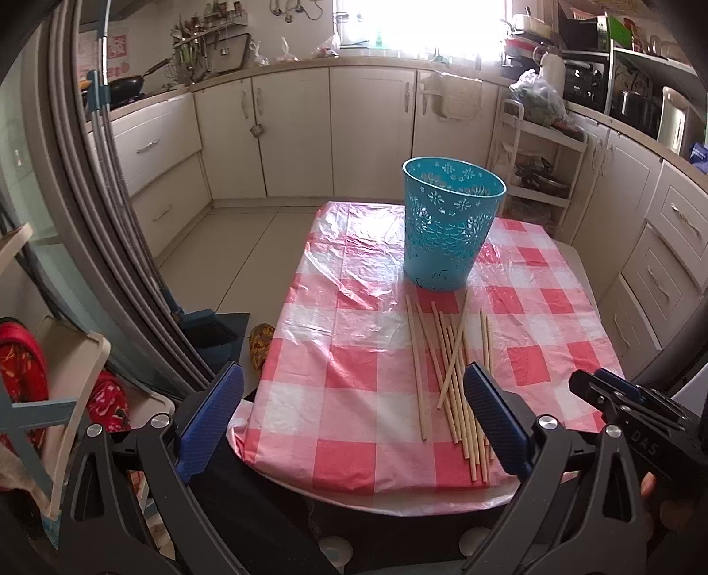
Measured in 3D, the distance from the spot at (x=286, y=128) to the spot at (x=466, y=261) is 1149 mm.
The distance of the spot at (x=556, y=369) from the spot at (x=357, y=468) is about 274 mm.
The depth at the spot at (x=367, y=368) is 289 mm.
